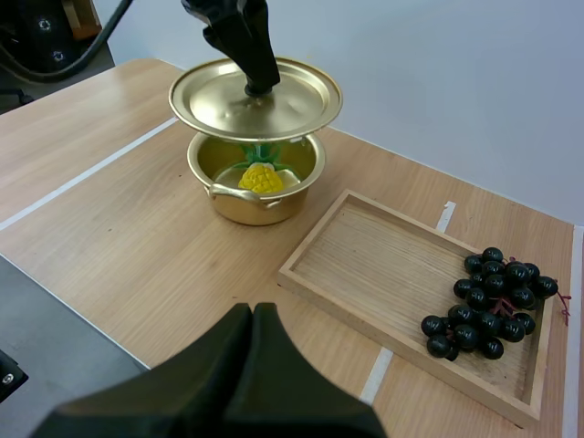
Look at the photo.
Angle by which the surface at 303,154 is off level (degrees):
76 degrees
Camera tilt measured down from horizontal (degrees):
48 degrees
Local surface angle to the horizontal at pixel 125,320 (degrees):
0 degrees
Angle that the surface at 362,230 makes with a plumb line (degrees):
90 degrees
